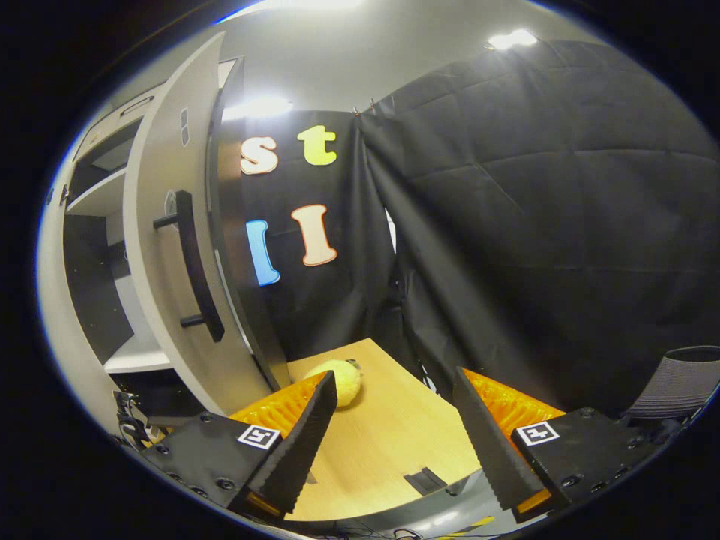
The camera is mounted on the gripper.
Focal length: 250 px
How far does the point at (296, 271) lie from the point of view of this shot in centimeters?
105.9
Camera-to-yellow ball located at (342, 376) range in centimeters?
61.0
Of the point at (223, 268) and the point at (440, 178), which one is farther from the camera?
point at (440, 178)
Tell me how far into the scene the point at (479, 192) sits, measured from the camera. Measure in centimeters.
64.1
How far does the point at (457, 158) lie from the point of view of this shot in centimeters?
67.9
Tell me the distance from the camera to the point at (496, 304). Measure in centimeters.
69.5
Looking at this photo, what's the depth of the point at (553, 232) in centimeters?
46.7
